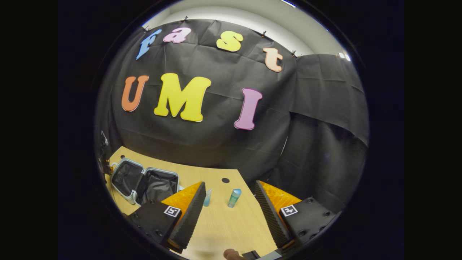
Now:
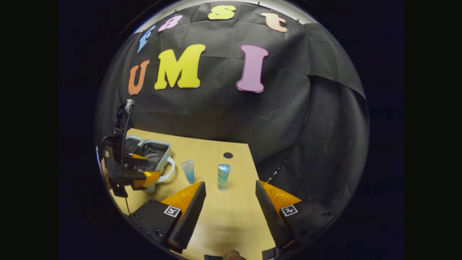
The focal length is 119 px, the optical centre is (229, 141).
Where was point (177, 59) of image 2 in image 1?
[181, 88]
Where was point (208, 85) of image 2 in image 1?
[209, 122]
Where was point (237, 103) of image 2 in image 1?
[232, 137]
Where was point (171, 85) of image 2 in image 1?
[174, 115]
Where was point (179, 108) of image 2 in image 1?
[179, 138]
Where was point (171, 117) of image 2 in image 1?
[170, 145]
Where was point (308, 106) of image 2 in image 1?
[287, 137]
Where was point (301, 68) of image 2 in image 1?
[285, 105]
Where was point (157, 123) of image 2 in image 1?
[153, 149]
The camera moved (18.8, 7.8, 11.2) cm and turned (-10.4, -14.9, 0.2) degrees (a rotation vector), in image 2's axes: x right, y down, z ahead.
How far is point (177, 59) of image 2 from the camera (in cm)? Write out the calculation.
Match in image 1: (181, 88)
Lens distortion: too large to triangulate
Estimated depth ≈ 51.1 cm
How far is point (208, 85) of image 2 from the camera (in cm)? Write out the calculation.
Match in image 1: (209, 122)
Lens distortion: too large to triangulate
Estimated depth ≈ 62.0 cm
